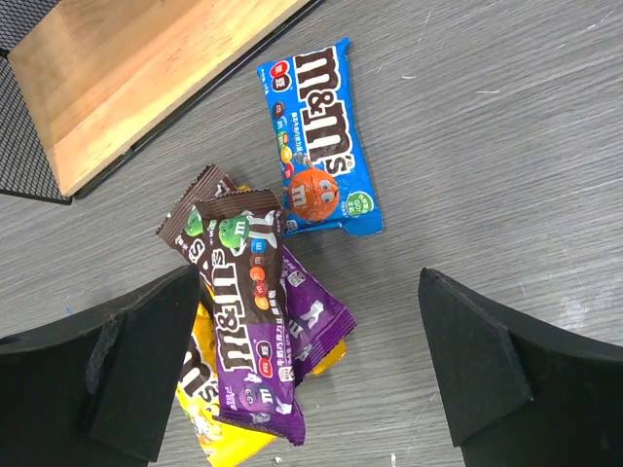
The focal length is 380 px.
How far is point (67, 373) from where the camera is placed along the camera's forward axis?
0.233ft

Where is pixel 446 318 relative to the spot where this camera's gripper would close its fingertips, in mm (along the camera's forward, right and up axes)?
(-31, 44, -9)

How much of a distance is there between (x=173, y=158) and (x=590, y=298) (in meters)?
0.283

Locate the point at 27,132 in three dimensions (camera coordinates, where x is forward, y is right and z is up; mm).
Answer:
(320, -242, 85)

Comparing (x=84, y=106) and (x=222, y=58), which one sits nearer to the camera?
(x=222, y=58)

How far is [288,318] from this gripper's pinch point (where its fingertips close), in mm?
67

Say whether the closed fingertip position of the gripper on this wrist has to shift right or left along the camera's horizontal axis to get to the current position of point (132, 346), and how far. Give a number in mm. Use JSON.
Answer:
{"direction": "left", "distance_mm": 43}

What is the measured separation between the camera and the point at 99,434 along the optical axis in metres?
0.082

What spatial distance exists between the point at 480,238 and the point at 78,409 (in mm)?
204

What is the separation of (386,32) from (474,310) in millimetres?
207

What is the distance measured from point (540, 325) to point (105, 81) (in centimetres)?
33.2

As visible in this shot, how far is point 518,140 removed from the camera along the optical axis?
21.4cm

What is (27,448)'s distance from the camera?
0.066 meters

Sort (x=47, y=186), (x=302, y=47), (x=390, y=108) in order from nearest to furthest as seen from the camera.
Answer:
(x=390, y=108) → (x=302, y=47) → (x=47, y=186)

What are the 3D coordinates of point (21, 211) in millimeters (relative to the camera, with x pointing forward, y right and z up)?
(340, -263, 19)

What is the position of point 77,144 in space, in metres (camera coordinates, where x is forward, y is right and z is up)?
(0.303, -0.189, 0.071)

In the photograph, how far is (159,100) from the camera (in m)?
0.279

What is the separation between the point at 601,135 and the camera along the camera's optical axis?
0.201m

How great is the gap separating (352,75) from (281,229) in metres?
0.120

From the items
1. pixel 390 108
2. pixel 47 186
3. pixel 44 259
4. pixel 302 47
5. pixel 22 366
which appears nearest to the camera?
pixel 22 366

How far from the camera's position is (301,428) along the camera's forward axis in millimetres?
198

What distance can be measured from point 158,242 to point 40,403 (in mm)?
237

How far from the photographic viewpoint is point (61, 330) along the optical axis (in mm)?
82

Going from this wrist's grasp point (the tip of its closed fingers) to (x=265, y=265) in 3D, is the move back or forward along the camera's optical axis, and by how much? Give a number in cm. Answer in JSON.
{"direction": "forward", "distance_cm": 4.6}

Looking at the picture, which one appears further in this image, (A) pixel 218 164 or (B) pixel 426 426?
(A) pixel 218 164

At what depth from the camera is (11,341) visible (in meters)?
0.074

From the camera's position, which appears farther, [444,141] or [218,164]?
[218,164]
